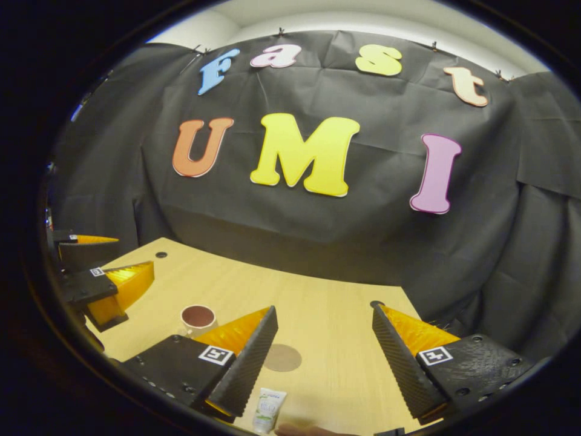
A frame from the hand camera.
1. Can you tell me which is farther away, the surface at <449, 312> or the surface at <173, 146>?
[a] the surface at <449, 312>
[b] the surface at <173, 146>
[b]
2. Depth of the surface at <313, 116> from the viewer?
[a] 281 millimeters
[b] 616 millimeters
[b]
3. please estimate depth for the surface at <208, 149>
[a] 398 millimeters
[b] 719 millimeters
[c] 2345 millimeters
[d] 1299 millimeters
[b]
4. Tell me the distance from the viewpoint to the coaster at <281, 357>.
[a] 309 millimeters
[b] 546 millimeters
[a]
